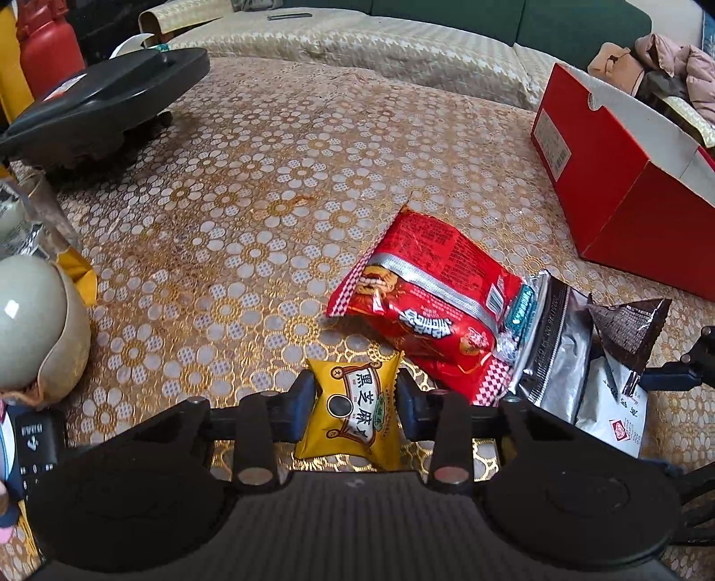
### Along the viewing direction, how far away is the black appliance at (x=103, y=107)?
A) 0.18 meters
B) 0.11 meters
C) 0.07 meters
D) 0.04 meters
A)

### Of point (x=519, y=552) and the cream cover at (x=357, y=40), which has the smaller depth?
A) point (x=519, y=552)
B) the cream cover at (x=357, y=40)
A)

### depth check: the small yellow sesame snack packet at (x=351, y=413) vs the floral gold tablecloth at (x=223, y=214), which is farther
A) the small yellow sesame snack packet
B) the floral gold tablecloth
B)

### How far from the small yellow sesame snack packet at (x=351, y=413) is the cream cover at (x=357, y=40)?
A) 1.88 meters
B) 0.98 meters
B)

### Need depth of point (x=95, y=192) from the camera.
A) 0.25 meters
B) 0.53 meters
C) 0.12 meters
A)

### For this image, determine the depth of point (x=445, y=70).
A) 1.34 meters
B) 0.73 meters
B)

### Does point (x=377, y=277) fall at a range of less than 0.1 meters from the camera?
A) No
B) Yes
A)

### What's the distance to point (x=454, y=397) from the camera position?
A) 0.06 meters
B) 0.04 meters
C) 0.10 meters
C)

